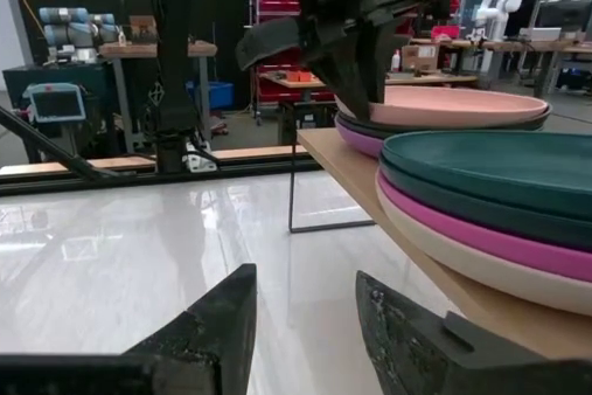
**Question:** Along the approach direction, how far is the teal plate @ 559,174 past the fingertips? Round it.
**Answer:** 0.14 metres.

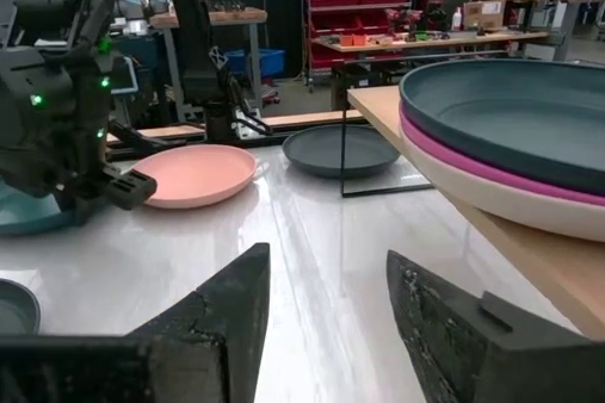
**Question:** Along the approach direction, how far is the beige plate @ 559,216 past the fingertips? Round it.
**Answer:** 0.05 metres.

